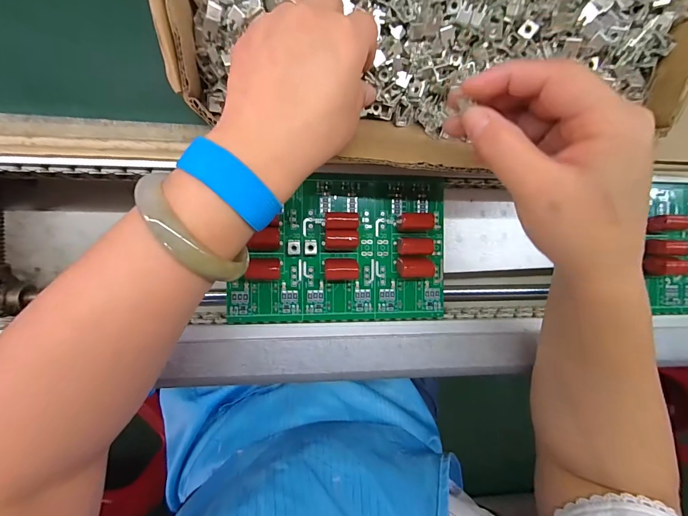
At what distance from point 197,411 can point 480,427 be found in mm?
383

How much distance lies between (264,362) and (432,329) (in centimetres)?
14.4

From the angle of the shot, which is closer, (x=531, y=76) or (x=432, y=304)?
(x=531, y=76)

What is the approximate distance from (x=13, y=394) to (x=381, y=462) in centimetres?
23.7

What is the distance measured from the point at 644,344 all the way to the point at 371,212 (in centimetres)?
20.3

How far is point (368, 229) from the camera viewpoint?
29.8 cm

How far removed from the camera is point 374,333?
0.29 meters

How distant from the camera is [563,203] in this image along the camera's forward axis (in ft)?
0.55

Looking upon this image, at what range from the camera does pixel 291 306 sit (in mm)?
292

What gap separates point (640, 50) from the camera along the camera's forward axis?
24.9cm

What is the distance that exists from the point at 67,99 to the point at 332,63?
290mm

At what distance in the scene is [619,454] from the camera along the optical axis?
24.2 centimetres

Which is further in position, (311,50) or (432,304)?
(432,304)

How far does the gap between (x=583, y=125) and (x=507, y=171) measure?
3.6 cm

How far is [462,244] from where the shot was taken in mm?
364

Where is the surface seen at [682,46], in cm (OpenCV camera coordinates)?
(23.7, -14.8, 24.3)

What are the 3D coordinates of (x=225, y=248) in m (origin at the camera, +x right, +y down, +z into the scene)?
(-0.061, -0.005, 0.177)

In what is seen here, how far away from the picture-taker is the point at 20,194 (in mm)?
352

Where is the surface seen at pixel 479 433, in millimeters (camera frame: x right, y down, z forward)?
(193, 251, 496)

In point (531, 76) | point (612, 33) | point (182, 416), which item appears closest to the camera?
point (531, 76)

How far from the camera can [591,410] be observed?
0.25m

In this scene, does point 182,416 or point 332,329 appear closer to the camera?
point 332,329

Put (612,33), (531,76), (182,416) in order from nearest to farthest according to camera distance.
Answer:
(531,76), (612,33), (182,416)
